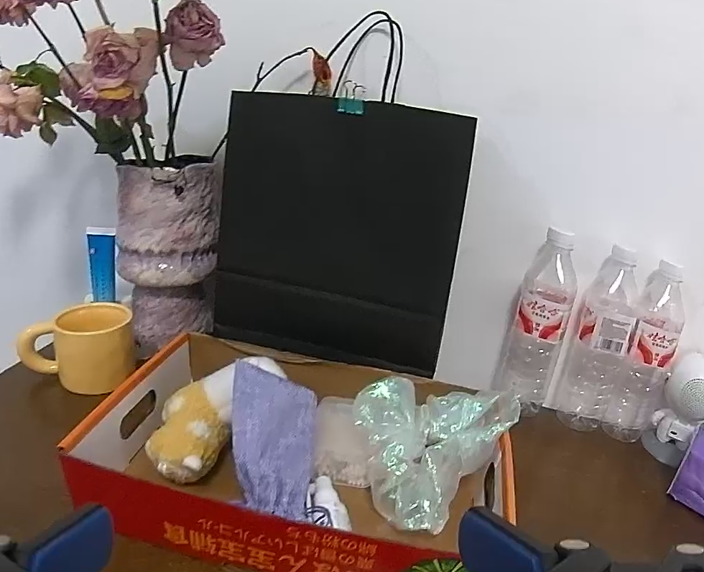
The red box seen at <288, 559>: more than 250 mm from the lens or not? yes
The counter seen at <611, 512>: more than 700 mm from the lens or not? no
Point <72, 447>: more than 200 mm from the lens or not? yes
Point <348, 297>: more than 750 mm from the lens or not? no
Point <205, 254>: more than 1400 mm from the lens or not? no
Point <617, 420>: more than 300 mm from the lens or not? yes
